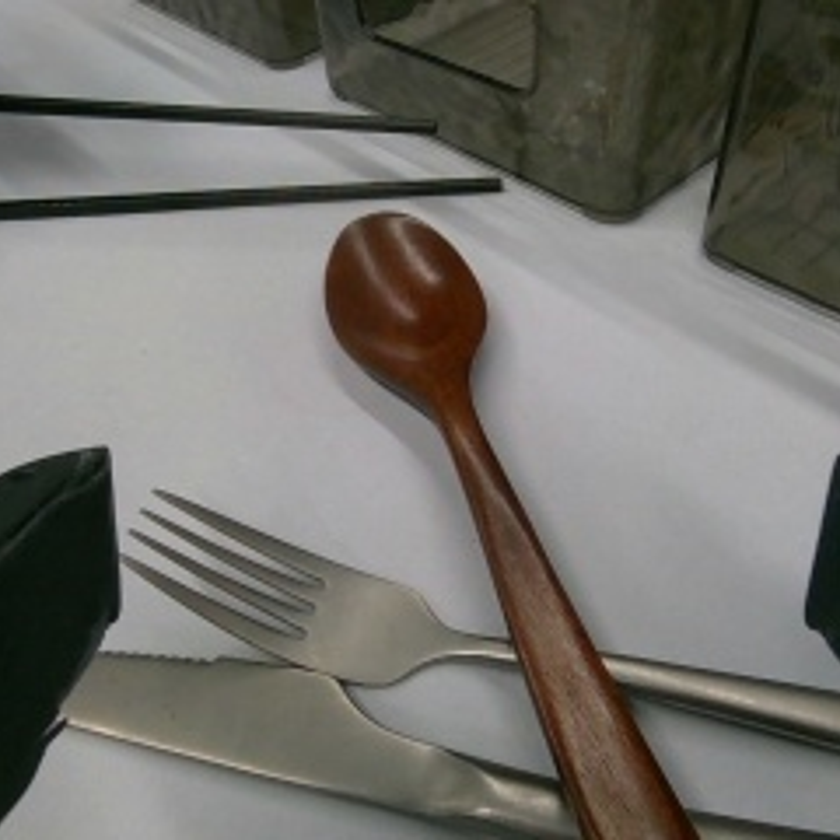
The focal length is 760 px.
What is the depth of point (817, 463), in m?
0.166
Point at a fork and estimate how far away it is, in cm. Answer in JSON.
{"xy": [330, 603], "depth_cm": 15.8}
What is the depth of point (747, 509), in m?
0.161
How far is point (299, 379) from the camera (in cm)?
20.4
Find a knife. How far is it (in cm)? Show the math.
Position in the image: (257, 719)
Edge pixels: (315, 787), (342, 686)
Size in pixels = √((342 - 315)² + (787 - 686)²) = 105 px
Physical size ≈ 1.8 cm
Distance = focal length · physical size / size in pixels = 760 · 1.8 / 105 = 13.0 cm
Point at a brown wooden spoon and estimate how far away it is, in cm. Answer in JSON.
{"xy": [404, 295], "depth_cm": 19.2}
